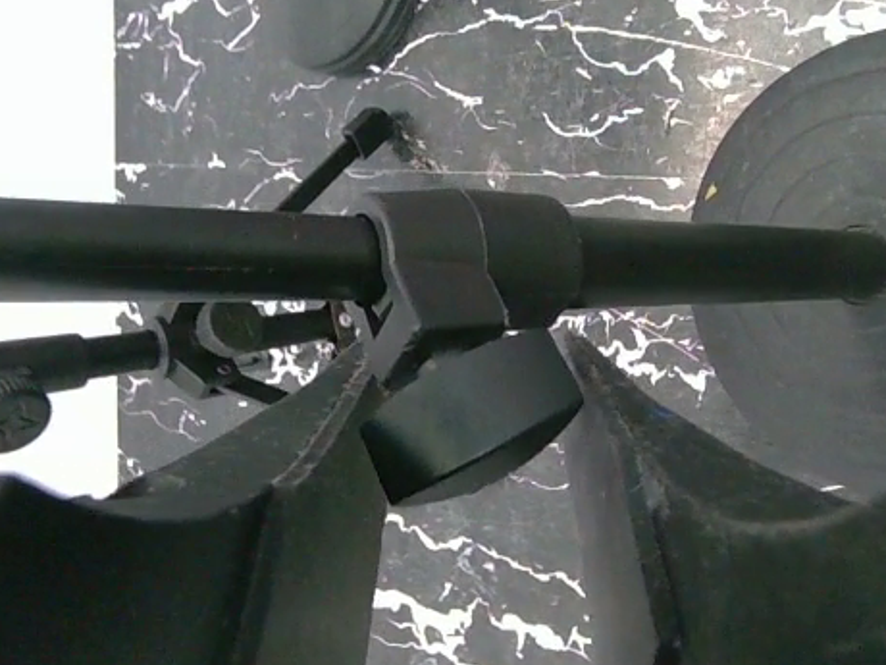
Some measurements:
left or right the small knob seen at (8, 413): Left.
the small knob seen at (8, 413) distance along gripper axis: 0.018m.
